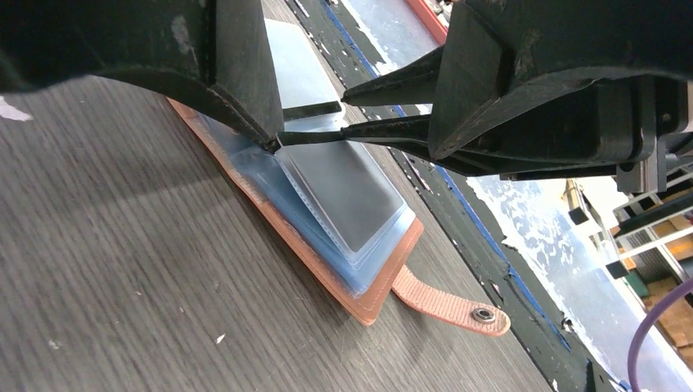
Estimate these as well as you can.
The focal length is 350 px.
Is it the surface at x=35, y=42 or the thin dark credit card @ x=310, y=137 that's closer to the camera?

The surface at x=35, y=42 is the nearer one.

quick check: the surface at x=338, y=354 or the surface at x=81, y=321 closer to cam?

That would be the surface at x=81, y=321.

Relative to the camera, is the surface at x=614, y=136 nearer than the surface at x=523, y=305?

yes

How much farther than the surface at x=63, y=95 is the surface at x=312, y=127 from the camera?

Looks like 6.6 cm.

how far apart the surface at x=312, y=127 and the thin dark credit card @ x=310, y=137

Roughly 1.3 cm in a straight line.

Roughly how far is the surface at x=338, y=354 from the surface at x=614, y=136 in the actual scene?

About 11.2 cm, straight-line.

